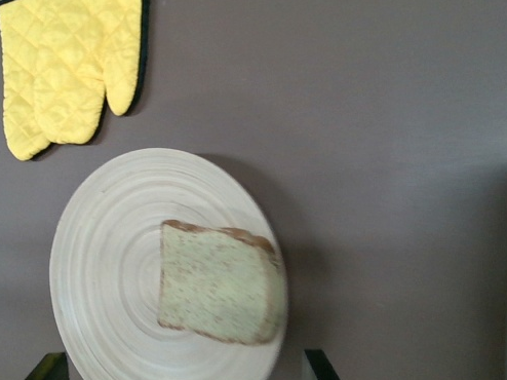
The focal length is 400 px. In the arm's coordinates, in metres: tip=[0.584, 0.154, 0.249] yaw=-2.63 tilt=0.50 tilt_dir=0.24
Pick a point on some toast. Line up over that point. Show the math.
Toast: pixel (218, 282)
Going straight down, the gripper lands at: (319, 274)
Error right in the picture ≈ -0.086 m
Error up in the picture ≈ -0.006 m
Picture right, in the arm's axes = (cos(yaw), sin(yaw)) = (cos(-2.63), sin(-2.63)) = (-0.872, -0.490)
Picture up, in the arm's axes = (-sin(yaw), cos(yaw)) = (0.490, -0.872)
Move = error right × picture right + error up × picture up = -0.086 × (-0.872, -0.490) + (-0.006) × (0.490, -0.872) = (0.072, 0.047) m
Target = tip + move = (0.584, 0.154) + (0.072, 0.047) = (0.656, 0.201) m
Length of the move = √(0.072² + 0.047²) = 0.086 m
Lined up before moving (within 0.02 m)? 0.086 ≥ 0.02, so no
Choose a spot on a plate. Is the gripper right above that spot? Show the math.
Plate: pixel (117, 294)
Going straight down, the gripper lands at: (319, 274)
Error right in the picture ≈ -0.238 m
Error up in the picture ≈ -0.034 m
Picture right, in the arm's axes = (cos(yaw), sin(yaw)) = (cos(-2.63), sin(-2.63)) = (-0.872, -0.490)
Picture up, in the arm's axes = (-sin(yaw), cos(yaw)) = (0.490, -0.872)
Move = error right × picture right + error up × picture up = -0.238 × (-0.872, -0.490) + (-0.034) × (0.490, -0.872) = (0.191, 0.146) m
Target = tip + move = (0.584, 0.154) + (0.191, 0.146) = (0.775, 0.300) m
Length of the move = √(0.191² + 0.146²) = 0.240 m
Lined up (within 0.02 m)? 0.240 ≥ 0.02, so no
